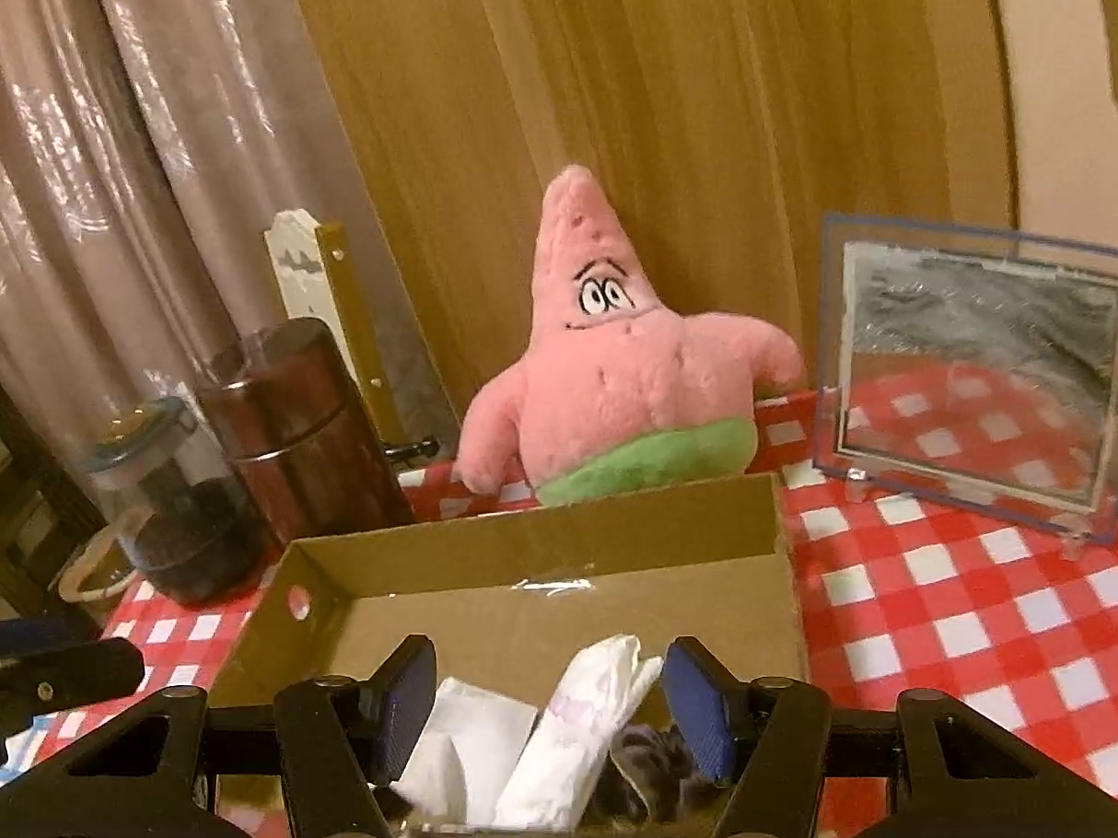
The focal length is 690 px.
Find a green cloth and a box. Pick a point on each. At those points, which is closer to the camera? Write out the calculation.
Green cloth: at (714, 450), depth ≈ 41.7 cm
Box: at (508, 591), depth ≈ 45.9 cm
Depths: 41.7 < 45.9
Closer: green cloth
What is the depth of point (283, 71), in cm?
112.2
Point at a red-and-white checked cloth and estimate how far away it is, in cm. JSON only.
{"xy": [1092, 657], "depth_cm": 27.7}
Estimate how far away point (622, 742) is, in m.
0.307
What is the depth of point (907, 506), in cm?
41.1
